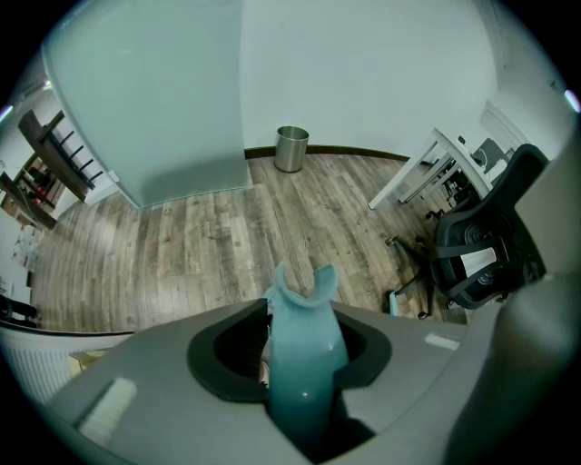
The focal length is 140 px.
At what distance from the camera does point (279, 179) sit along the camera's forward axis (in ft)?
3.233

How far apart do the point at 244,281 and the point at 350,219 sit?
2.588 feet

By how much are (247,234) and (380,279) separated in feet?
2.848

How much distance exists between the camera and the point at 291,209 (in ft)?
2.883

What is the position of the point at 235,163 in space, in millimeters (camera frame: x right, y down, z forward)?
(-327, -418, 737)

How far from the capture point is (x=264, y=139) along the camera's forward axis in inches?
37.65

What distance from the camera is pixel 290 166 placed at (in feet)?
3.245

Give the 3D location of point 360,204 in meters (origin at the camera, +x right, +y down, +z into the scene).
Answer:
(0.562, -0.219, 1.000)

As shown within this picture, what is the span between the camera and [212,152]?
0.639 m

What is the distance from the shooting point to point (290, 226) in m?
0.819

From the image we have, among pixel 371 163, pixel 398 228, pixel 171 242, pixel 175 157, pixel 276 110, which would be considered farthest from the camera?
pixel 371 163

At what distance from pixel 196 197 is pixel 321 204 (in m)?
0.873

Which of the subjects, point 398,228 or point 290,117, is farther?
point 398,228

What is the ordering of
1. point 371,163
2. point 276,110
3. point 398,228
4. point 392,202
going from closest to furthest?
1. point 276,110
2. point 398,228
3. point 392,202
4. point 371,163

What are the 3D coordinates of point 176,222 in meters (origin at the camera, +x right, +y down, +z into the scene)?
(-0.713, -0.059, 0.713)

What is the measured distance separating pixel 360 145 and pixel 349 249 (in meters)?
1.209

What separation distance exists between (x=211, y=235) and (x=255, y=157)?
757 mm

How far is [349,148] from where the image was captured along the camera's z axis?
1246 millimetres

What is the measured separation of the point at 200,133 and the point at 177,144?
0.142 meters

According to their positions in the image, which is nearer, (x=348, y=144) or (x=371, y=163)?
(x=348, y=144)

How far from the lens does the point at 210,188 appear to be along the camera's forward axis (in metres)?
0.823

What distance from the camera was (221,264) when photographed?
25.99 inches

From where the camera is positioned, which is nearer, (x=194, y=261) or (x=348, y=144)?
(x=194, y=261)
